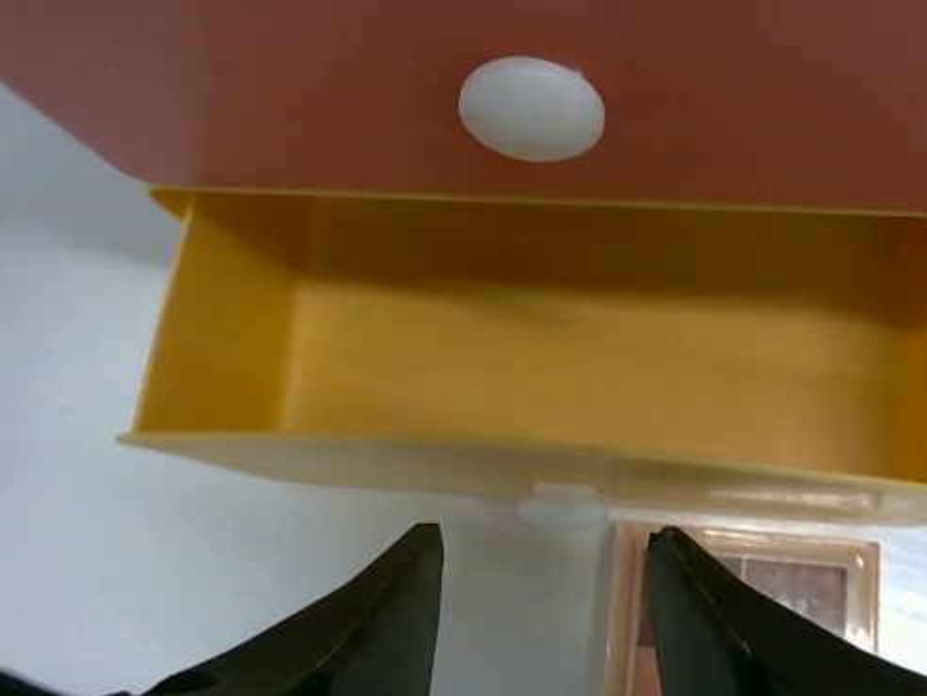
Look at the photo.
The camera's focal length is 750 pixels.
- Fingertips to the drawer at pixel (823,366): how far?
- 0.106 meters.
